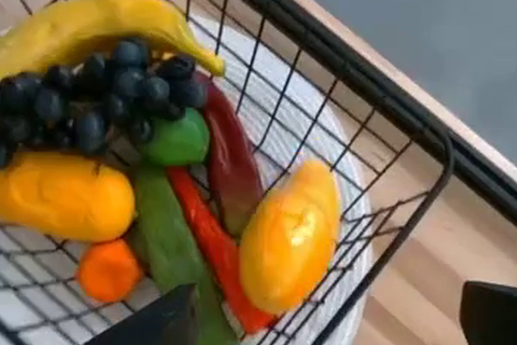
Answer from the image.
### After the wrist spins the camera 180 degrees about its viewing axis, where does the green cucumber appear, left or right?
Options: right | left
right

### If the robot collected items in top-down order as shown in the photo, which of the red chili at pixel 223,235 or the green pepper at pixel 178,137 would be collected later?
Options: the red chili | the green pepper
the red chili

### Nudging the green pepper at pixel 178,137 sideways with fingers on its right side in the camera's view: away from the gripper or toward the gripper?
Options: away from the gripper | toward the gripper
away from the gripper

